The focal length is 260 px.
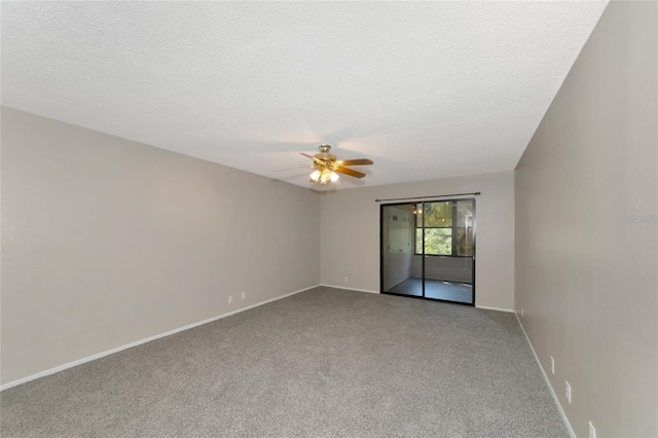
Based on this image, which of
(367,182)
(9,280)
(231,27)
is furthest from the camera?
(367,182)

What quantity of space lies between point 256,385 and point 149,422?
80cm

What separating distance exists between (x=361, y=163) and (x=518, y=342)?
9.57 ft

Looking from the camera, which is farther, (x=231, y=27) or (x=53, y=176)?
(x=53, y=176)

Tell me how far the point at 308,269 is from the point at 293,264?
1.92 feet

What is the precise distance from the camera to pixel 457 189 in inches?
196

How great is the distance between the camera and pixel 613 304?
4.12 feet

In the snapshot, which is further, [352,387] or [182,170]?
[182,170]

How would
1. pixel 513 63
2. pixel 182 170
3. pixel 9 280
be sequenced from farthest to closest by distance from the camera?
pixel 182 170, pixel 9 280, pixel 513 63

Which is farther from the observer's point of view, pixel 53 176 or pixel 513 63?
pixel 53 176

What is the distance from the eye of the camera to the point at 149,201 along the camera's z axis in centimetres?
333

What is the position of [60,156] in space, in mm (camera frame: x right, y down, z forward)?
(-2714, -628, 2637)

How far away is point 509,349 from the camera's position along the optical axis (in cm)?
304

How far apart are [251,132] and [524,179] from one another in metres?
3.59

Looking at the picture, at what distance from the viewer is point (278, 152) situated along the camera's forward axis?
137 inches

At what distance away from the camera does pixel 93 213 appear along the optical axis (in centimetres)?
286

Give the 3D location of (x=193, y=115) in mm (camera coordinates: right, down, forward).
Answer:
(-1277, -976, 2467)

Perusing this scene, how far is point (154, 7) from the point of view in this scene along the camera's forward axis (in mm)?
1295

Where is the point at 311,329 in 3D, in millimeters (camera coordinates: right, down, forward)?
(-254, 1563, 3693)

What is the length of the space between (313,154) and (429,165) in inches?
75.7

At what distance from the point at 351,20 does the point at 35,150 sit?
10.3ft

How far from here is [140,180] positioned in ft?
10.6

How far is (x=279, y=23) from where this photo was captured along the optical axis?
1.38 meters
